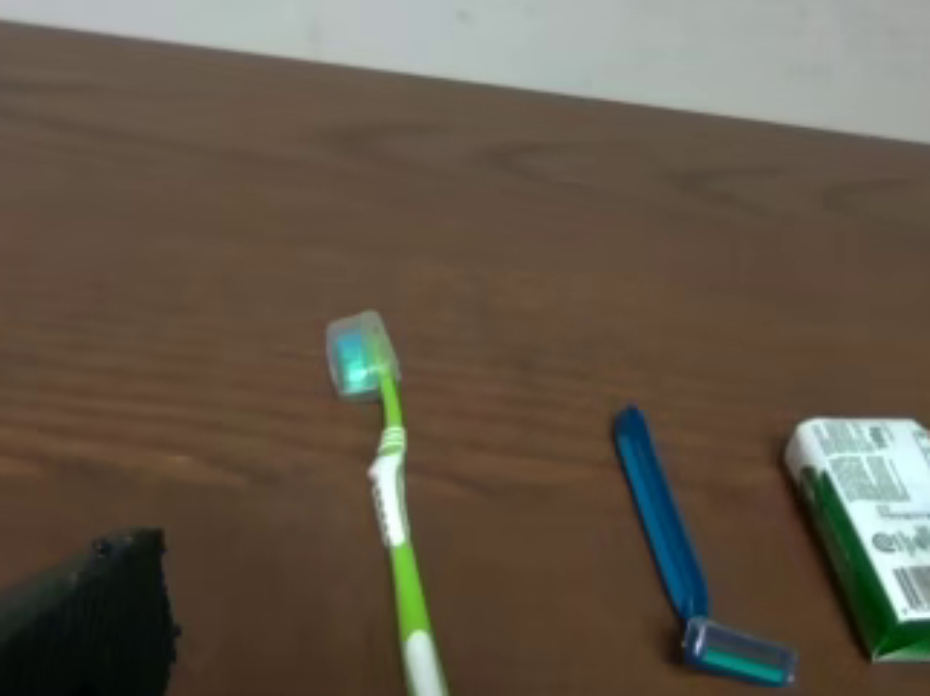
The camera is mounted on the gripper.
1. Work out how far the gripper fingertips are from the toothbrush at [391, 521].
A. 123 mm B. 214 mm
B
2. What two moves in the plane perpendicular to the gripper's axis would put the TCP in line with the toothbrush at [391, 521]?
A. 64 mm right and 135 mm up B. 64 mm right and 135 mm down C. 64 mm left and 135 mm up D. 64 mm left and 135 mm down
D
